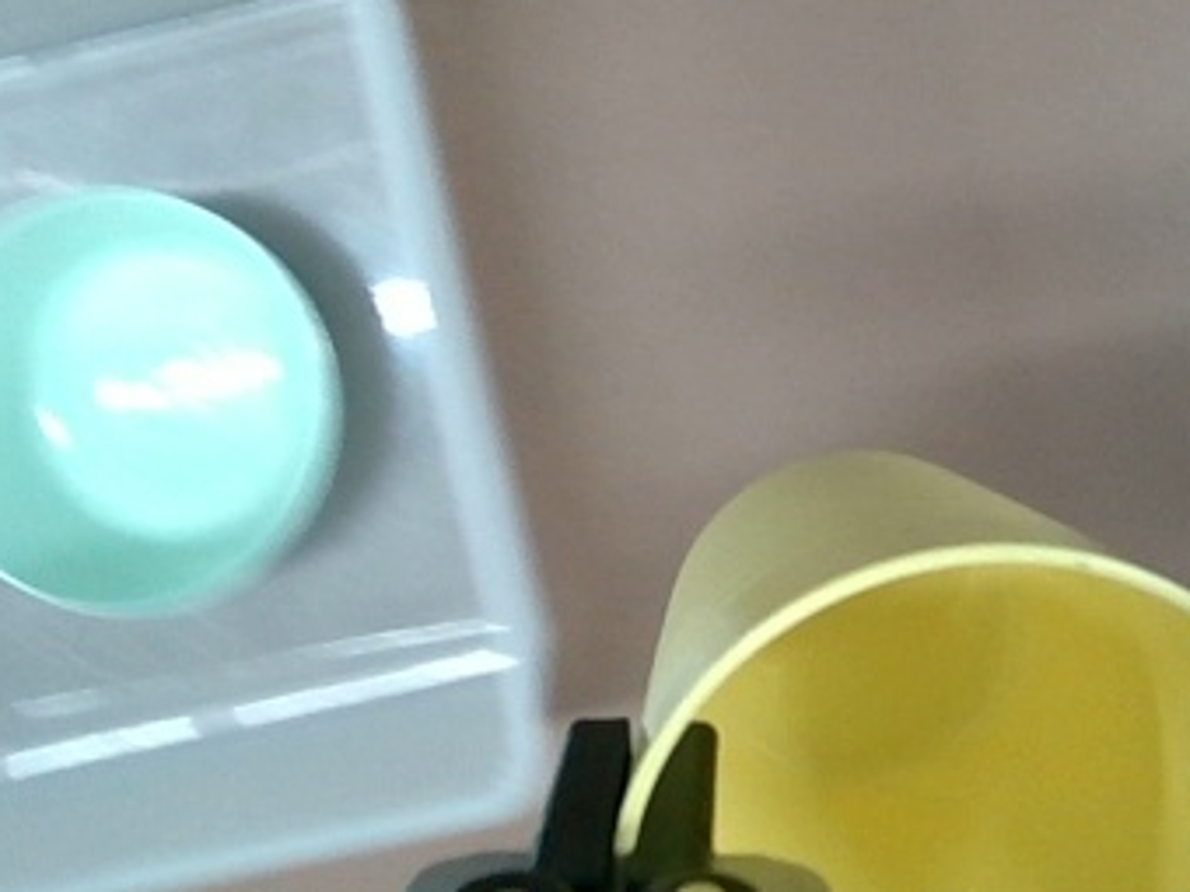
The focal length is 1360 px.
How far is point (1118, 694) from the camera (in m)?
0.21
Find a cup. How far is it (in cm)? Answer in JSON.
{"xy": [978, 711], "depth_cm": 23.5}
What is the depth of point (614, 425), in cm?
42.5
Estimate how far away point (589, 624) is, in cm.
42.8
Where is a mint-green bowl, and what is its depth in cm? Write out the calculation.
Position in the image: (124, 369)
Edges: (124, 190), (124, 613)
Size in pixels = 613 - 190 = 423 px
Physical size ≈ 12.3 cm
Distance = focal length × physical size / size in pixels = 1360 × 12.3 / 423 = 39.5 cm
